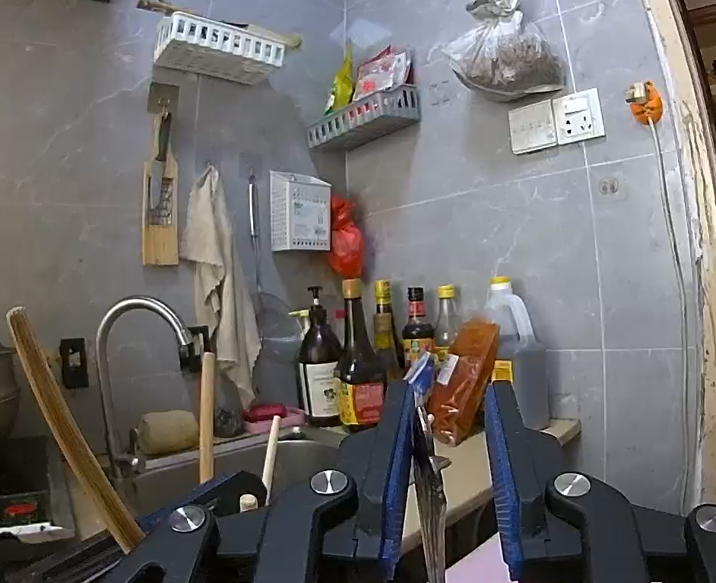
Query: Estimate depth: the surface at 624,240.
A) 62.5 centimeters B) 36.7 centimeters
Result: A)
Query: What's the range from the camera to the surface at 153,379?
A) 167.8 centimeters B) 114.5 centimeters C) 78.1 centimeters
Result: C)
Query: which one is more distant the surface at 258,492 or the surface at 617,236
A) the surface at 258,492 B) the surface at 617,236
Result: B)
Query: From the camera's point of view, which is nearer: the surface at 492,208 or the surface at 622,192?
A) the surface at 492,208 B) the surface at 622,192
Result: B)
